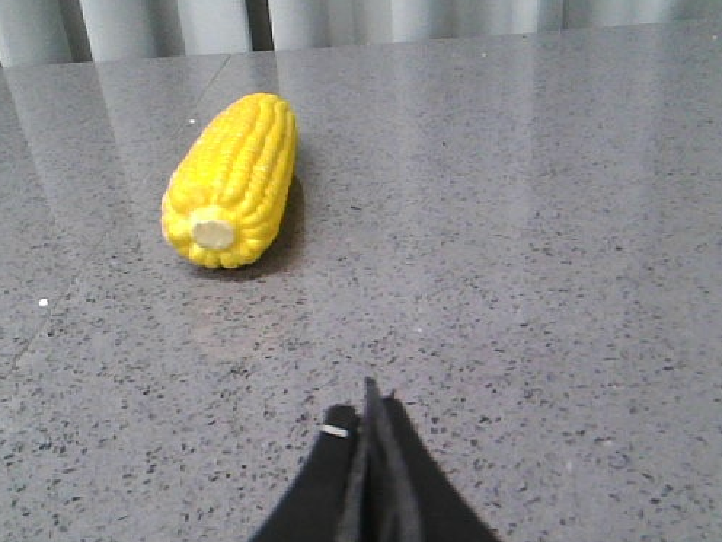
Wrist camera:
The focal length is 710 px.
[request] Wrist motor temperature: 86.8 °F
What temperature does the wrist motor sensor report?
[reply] 86.8 °F
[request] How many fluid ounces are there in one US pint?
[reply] 16 fluid ounces
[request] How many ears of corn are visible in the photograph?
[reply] One
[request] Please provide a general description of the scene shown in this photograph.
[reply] A yellow ear of corn, possibly a toy or replica, lies on a speckled grey surface towards the upper left. The dark tips of a gripper extend into view from the bottom edge. A pale panel with vertical ridges or folds is visible along the top edge, and the rest of the surface is largely empty.
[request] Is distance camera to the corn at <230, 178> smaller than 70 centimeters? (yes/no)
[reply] yes
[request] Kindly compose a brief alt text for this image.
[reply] Yellow corn cob on a speckled grey surface
